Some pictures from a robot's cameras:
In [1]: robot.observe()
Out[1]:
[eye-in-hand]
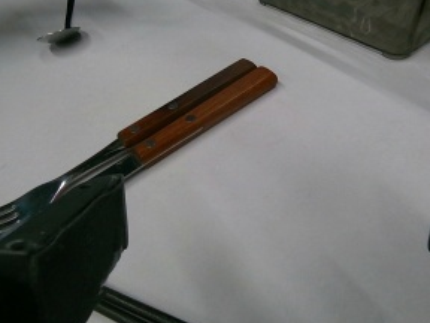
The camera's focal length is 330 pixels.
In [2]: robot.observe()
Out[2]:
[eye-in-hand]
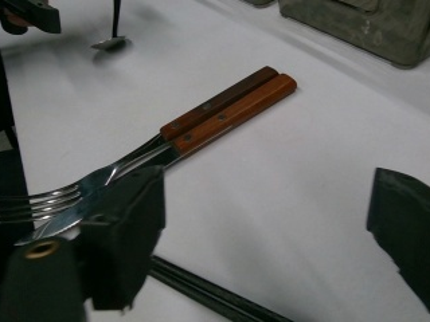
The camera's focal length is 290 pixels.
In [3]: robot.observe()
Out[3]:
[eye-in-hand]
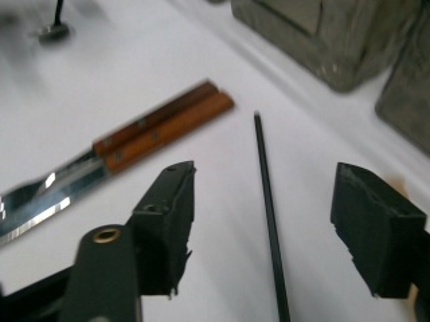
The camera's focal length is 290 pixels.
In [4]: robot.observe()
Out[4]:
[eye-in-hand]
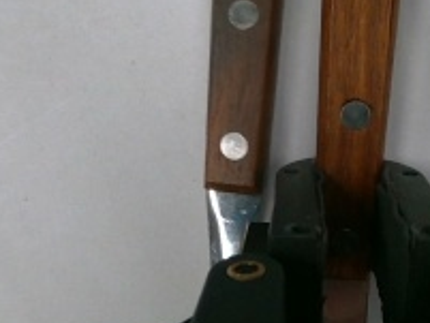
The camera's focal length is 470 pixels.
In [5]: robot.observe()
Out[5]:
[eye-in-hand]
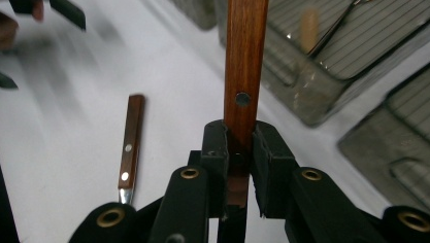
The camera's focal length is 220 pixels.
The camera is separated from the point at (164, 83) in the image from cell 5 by 25.0 cm.
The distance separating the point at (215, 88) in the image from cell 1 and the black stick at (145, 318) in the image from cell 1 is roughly 13.2 cm.
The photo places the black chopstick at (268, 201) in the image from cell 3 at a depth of 17.1 cm.
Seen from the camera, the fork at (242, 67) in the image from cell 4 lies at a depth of 9.6 cm.
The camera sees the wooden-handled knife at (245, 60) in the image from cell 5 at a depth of 7.9 cm.
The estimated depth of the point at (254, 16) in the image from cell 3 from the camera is 25.0 cm.
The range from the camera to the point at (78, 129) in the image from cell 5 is 23.7 cm.
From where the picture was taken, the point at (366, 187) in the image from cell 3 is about 7.8 cm away.
